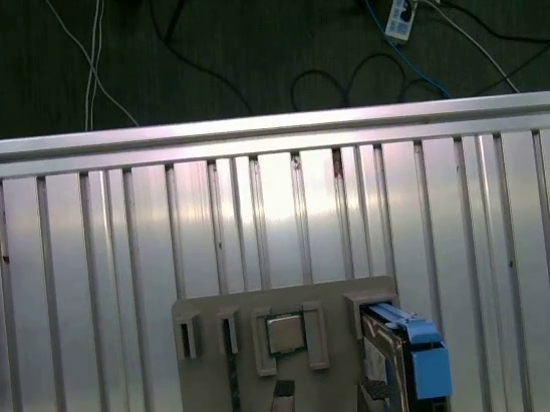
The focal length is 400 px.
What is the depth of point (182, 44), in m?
1.22
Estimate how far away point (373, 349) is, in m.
0.30
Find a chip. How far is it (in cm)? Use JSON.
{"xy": [282, 333], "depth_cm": 35.7}
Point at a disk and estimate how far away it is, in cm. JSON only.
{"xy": [409, 356], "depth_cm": 22.2}
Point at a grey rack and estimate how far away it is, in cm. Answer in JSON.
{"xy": [210, 401], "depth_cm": 36.2}
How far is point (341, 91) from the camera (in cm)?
123.5
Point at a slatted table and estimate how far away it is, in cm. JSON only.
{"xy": [83, 300], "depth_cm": 37.0}
